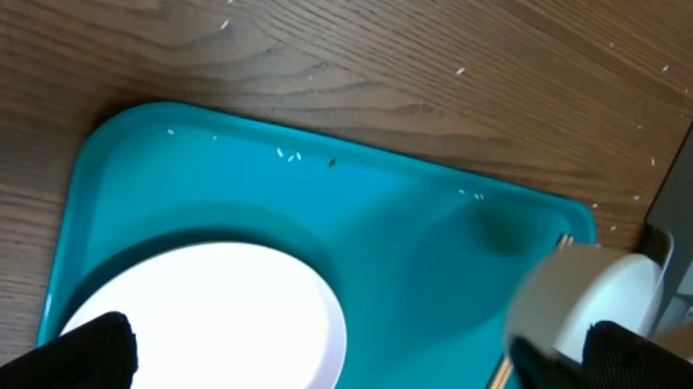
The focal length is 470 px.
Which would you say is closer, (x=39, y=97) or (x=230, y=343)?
(x=39, y=97)

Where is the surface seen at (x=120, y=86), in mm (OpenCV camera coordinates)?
(-122, -59, 253)

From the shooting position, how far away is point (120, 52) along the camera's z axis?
0.248 m

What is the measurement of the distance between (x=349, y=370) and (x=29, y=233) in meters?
0.243

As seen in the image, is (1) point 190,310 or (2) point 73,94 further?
(1) point 190,310

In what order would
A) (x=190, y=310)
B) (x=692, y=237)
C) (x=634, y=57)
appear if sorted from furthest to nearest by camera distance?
1. (x=692, y=237)
2. (x=634, y=57)
3. (x=190, y=310)

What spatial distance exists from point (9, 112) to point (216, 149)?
0.104m

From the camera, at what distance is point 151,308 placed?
0.961 feet

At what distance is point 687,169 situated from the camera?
42.4 centimetres

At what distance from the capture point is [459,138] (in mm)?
343

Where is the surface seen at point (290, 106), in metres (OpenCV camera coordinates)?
(-0.035, -0.055, 0.290)

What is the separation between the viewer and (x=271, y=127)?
0.924ft

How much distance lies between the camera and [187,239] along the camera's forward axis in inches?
11.56

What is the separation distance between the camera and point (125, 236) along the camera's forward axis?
27.9cm

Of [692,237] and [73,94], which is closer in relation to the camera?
[73,94]

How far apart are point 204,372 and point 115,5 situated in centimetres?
23.3

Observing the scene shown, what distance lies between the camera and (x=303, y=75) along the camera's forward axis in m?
0.286

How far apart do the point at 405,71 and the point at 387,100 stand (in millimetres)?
23

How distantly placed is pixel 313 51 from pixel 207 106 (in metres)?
0.071

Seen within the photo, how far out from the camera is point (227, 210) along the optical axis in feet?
0.973

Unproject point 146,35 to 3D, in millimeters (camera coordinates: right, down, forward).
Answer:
(-106, -85, 249)

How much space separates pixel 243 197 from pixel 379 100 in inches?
4.27

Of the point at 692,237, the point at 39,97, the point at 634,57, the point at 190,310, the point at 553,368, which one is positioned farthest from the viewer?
the point at 692,237
